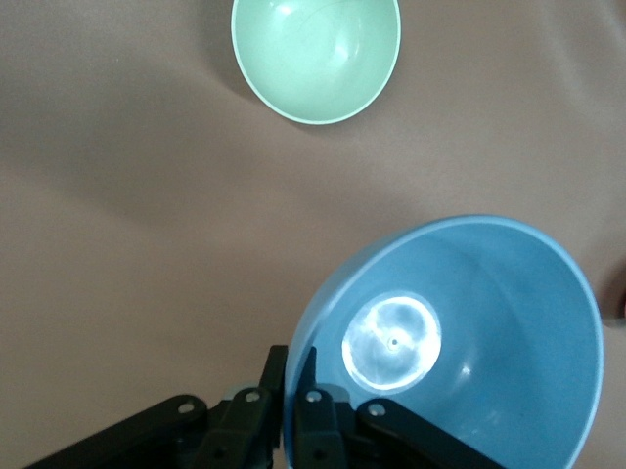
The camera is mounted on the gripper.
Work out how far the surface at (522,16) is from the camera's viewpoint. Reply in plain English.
Close to 14.8 inches.
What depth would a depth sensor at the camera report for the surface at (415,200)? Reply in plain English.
Maybe 16.8 inches.
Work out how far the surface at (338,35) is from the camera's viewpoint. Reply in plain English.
I'd say 13.2 inches.
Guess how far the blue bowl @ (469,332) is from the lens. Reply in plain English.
I'd estimate 7.6 inches.
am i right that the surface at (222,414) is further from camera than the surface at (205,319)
no
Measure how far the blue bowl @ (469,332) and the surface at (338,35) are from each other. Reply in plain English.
That's roughly 10.9 inches.
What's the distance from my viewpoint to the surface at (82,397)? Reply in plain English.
Estimated at 16.8 inches.
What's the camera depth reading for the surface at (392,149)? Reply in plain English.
I'd estimate 15.7 inches.
